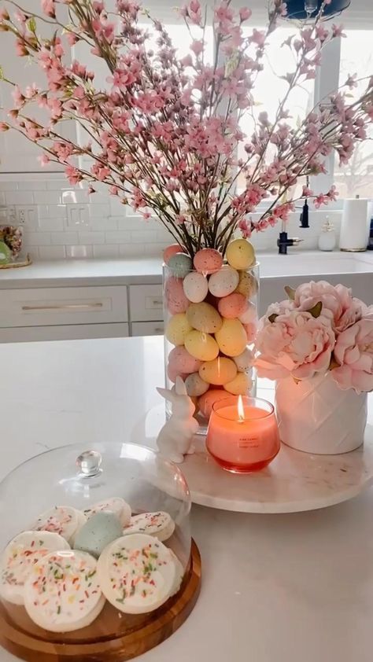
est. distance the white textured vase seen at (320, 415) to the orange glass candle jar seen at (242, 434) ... 11.1 centimeters
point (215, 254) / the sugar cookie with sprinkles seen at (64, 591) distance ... 47.9 centimeters
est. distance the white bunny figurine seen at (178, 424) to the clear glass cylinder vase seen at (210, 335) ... 14.3 centimeters
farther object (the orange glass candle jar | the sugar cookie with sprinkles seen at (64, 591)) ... the orange glass candle jar
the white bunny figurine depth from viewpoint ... 105.2 centimeters
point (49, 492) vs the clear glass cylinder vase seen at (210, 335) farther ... the clear glass cylinder vase seen at (210, 335)
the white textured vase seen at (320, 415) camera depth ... 104.9 centimeters
